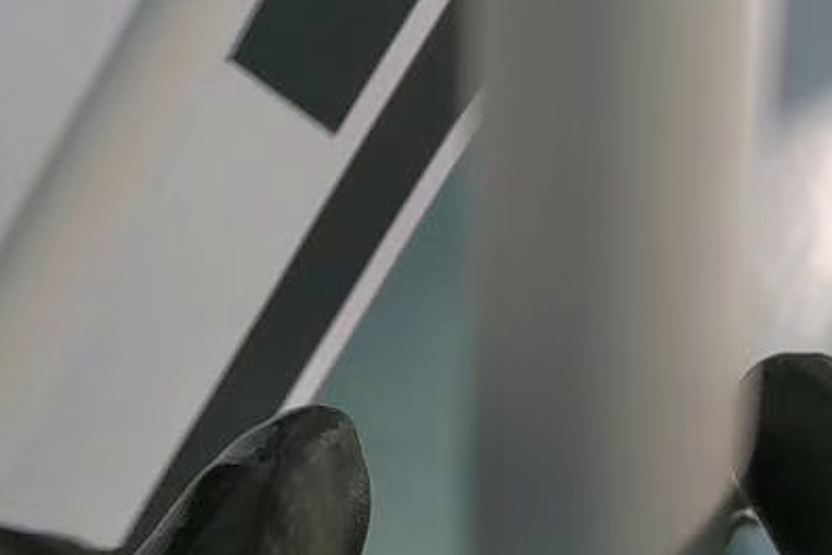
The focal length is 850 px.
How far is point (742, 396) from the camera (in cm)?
9.1
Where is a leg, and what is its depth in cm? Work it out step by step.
Location: (616, 333)
Edge pixels: (478, 325), (751, 337)
Size in pixels = sqrt((751 - 478)^2 + (337 - 325)^2) = 273 px
True size: about 2.9 cm
Distance = focal length * true size / size in pixels = 850 * 2.9 / 273 = 9.0 cm
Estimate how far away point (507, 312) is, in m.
0.088
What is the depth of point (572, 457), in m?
0.085
